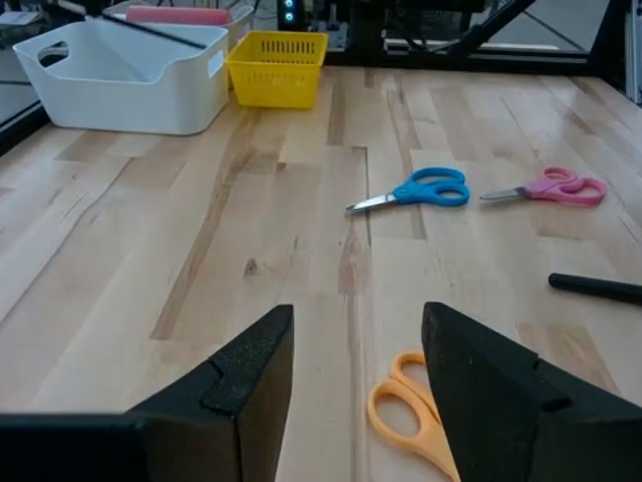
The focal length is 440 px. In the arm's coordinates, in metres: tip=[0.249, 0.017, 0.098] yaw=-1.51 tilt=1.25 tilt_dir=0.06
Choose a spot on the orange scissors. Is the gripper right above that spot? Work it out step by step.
Orange scissors: pixel (404, 415)
Going straight down, the gripper lands: below the image
Gap right in the image ≈ 0.034 m
Gap up in the image ≈ 0.045 m
Image right, in the arm's axes = (cos(yaw), sin(yaw)) = (cos(-1.51), sin(-1.51)) = (0.061, -0.998)
Image up, in the arm's axes = (-sin(yaw), cos(yaw)) = (0.998, 0.061)
Move = gap right · image right + gap up · image up = 0.034 · (0.061, -0.998) + 0.045 · (0.998, 0.061) = (0.047, -0.031) m
Target = tip + move = (0.249, 0.017) + (0.047, -0.031) = (0.296, -0.014) m
Length of the move = √(0.047² + (-0.031)²) = 0.056 m
Lined up (within 0.02 m)? 0.056 ≥ 0.02, so no
